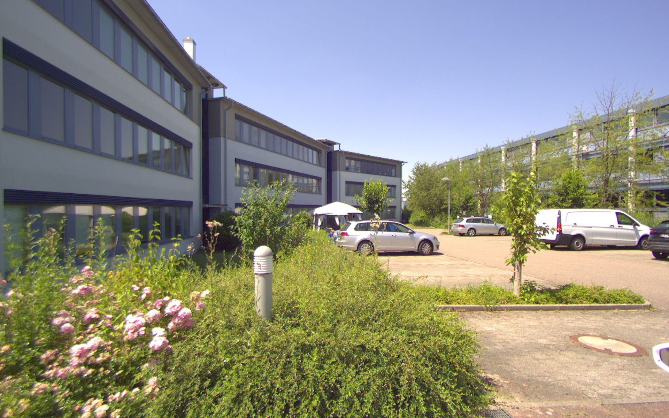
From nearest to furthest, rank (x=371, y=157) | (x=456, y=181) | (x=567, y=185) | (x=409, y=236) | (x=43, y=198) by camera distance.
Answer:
1. (x=43, y=198)
2. (x=409, y=236)
3. (x=567, y=185)
4. (x=456, y=181)
5. (x=371, y=157)

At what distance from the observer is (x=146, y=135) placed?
14.7 m

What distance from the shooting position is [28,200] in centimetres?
828

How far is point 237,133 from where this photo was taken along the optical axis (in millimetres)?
26407

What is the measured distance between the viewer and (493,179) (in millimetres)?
37487

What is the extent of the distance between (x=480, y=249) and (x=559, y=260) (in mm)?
3922

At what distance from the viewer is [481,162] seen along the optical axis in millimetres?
38748

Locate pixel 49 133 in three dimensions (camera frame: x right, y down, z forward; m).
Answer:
(-7.74, -2.00, 9.22)

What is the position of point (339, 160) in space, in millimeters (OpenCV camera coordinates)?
(369, -6524, 45973)

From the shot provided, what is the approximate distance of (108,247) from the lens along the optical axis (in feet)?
38.6

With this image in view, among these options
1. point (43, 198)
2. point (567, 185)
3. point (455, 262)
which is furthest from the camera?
point (567, 185)

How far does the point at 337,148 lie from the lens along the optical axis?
44.9 metres

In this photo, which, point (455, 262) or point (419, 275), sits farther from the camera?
point (455, 262)

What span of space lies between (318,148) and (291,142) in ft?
22.5

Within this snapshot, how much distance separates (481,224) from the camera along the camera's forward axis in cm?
2702

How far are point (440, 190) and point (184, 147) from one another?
33157 millimetres

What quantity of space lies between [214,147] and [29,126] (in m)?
15.7

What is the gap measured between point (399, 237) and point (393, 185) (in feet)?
138

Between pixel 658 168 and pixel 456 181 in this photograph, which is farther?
pixel 456 181

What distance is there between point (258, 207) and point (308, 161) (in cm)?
2939

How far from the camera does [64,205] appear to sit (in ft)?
31.9

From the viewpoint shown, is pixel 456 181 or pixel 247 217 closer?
pixel 247 217

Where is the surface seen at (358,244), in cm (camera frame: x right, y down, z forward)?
(88, 129, 1402)
